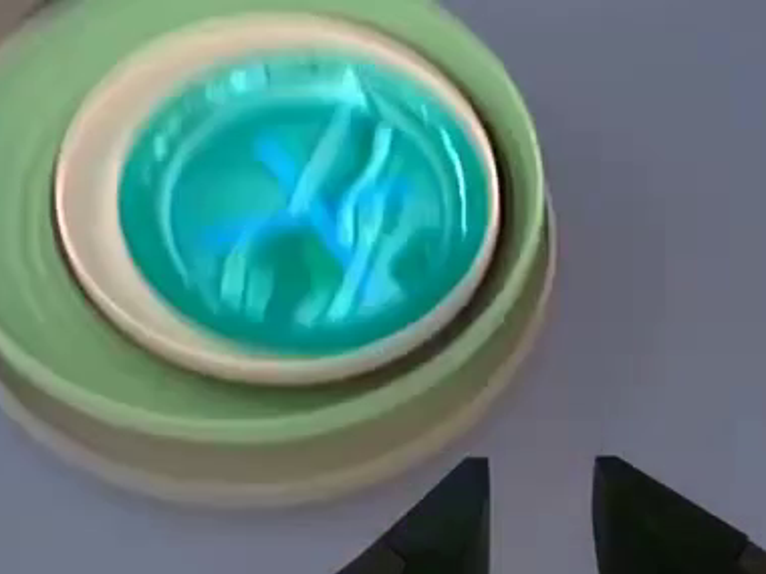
The straight-line distance between the gripper tips and the nearer-to-stack green translucent plate at pixel (226,409) is 6.9 inches.
